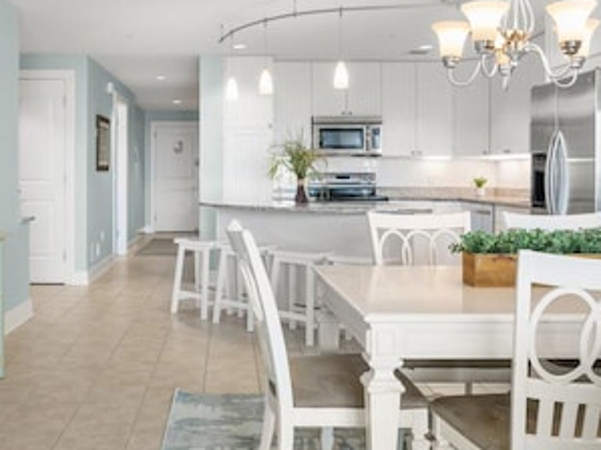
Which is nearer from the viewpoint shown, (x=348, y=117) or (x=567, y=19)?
(x=567, y=19)

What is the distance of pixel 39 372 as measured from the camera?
3.58 meters

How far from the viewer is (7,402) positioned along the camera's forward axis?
3.09 meters

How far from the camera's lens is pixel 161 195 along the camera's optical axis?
1205cm

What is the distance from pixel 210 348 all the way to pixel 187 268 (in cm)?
394

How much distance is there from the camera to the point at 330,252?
4.66 m

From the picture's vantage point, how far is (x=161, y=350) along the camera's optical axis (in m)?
4.09

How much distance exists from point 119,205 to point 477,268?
7.64m

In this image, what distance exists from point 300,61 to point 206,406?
465 cm

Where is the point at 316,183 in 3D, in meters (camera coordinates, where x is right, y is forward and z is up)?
(0.15, 7.15, 0.44)

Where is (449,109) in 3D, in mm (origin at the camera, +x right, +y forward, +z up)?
(1530, 7297, 1220)

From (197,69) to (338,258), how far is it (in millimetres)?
4024

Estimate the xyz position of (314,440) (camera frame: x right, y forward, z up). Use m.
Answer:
(0.05, 2.76, -0.86)

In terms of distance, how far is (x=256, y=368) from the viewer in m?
3.74

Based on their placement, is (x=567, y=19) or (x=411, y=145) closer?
(x=567, y=19)

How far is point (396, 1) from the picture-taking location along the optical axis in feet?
15.6

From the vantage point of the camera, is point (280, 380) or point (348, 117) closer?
point (280, 380)

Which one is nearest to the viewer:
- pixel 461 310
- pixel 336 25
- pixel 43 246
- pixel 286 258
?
pixel 461 310

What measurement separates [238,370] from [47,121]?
3.88 meters

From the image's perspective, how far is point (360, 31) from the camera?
568 centimetres

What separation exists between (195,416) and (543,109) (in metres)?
3.35

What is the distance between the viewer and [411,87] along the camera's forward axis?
724 cm

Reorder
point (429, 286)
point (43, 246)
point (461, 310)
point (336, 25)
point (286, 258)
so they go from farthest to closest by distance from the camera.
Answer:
1. point (43, 246)
2. point (336, 25)
3. point (286, 258)
4. point (429, 286)
5. point (461, 310)
